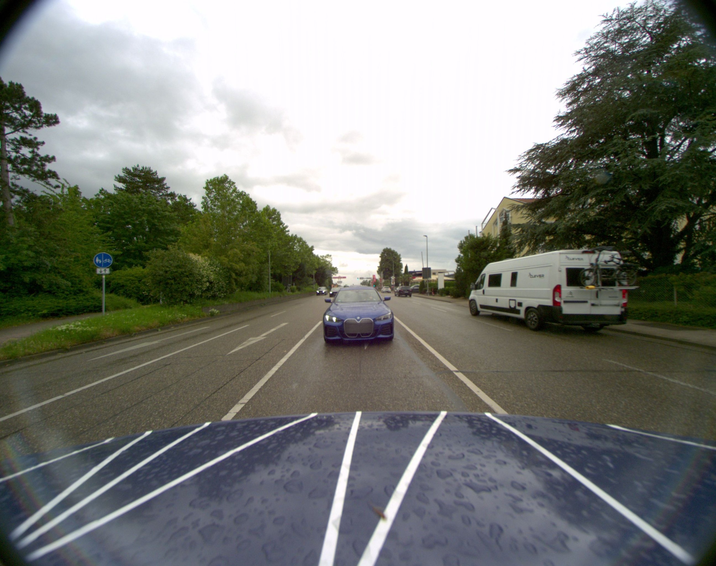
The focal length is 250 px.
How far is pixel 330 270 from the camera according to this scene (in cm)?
7779

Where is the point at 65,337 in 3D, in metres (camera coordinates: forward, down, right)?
(7.30, 1.50, -8.54)

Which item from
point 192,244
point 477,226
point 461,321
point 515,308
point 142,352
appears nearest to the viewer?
point 142,352

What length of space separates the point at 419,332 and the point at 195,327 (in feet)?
33.4

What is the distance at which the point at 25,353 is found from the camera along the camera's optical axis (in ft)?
20.7

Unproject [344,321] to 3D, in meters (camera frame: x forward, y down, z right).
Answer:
(6.08, 0.86, -0.36)

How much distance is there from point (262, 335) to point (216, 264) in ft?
33.4

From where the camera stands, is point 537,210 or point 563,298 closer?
point 563,298

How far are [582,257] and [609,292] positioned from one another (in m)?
1.02

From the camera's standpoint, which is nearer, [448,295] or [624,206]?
[624,206]

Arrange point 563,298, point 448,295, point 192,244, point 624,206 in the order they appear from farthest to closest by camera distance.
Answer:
point 448,295, point 192,244, point 624,206, point 563,298

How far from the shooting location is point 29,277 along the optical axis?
13444mm

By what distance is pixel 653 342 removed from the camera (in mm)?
6842

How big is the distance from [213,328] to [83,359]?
424 centimetres

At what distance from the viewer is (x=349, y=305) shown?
8659 mm

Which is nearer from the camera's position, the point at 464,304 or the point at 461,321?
the point at 461,321

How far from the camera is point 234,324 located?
11662 millimetres

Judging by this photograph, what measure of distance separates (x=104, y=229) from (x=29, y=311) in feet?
79.7

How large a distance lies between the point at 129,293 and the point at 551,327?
3151 cm

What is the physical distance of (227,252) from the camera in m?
18.7

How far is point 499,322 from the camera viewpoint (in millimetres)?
10293

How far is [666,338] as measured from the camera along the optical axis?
273 inches

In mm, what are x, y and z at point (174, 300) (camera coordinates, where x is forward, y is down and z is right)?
(13178, 769, -9684)
